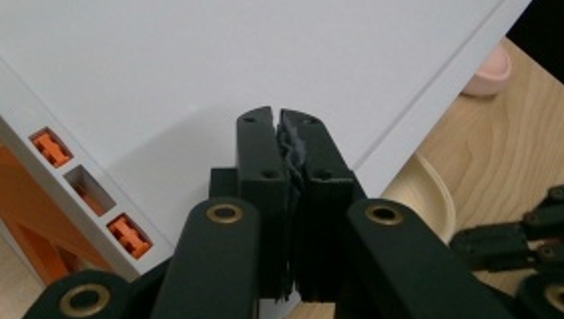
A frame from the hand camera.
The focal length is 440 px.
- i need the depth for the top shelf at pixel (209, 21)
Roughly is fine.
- 13 cm
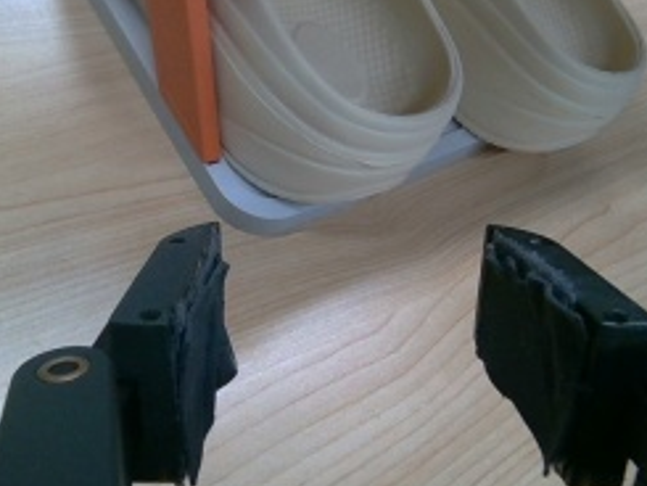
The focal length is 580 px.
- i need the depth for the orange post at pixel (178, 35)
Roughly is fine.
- 19 cm
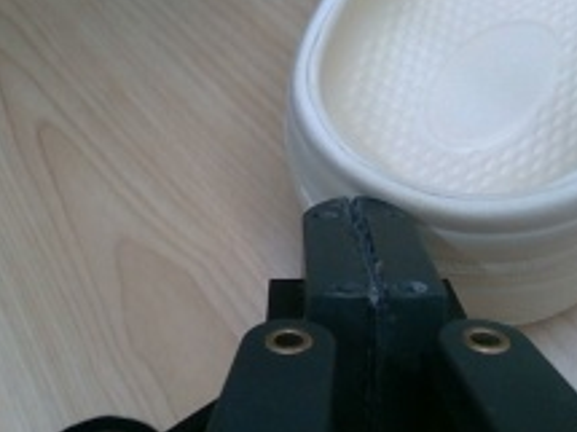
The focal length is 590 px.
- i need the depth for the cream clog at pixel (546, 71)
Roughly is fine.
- 14 cm
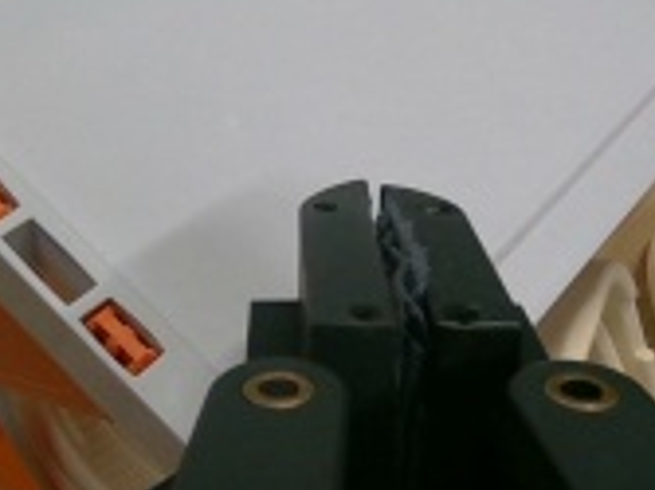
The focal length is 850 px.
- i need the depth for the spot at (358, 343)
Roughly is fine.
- 8 cm
